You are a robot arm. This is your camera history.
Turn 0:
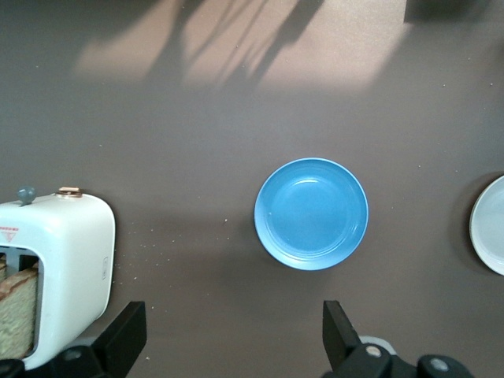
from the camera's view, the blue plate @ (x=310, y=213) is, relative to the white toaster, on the right.
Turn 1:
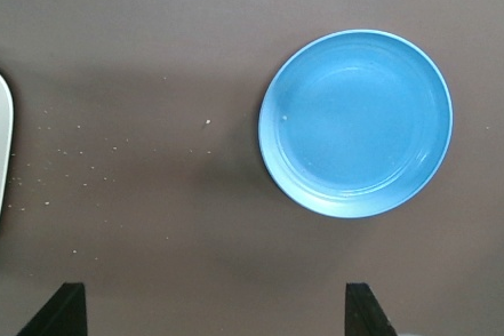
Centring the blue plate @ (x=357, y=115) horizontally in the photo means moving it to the left.
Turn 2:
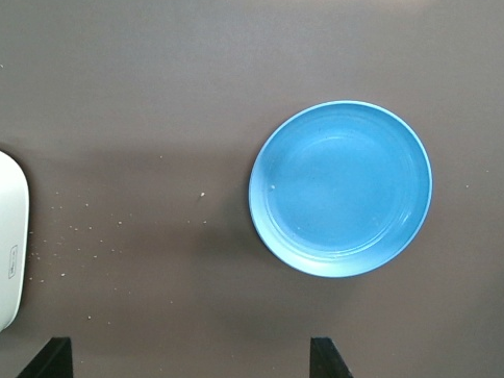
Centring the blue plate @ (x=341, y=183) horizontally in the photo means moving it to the left.
